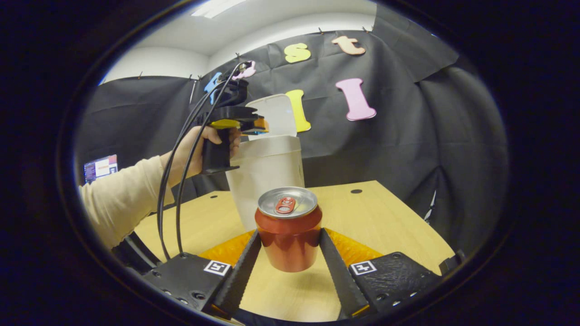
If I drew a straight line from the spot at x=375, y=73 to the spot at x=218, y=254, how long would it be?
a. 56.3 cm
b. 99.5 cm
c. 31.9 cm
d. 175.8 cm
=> b
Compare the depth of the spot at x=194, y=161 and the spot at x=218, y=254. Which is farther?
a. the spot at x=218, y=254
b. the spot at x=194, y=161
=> b
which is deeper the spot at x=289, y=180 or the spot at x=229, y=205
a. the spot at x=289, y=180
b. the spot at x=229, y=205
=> b
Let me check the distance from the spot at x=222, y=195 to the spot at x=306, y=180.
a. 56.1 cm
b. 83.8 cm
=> a
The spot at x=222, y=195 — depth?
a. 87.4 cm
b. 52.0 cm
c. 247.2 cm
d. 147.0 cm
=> a
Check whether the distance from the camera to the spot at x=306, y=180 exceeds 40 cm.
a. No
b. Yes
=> b
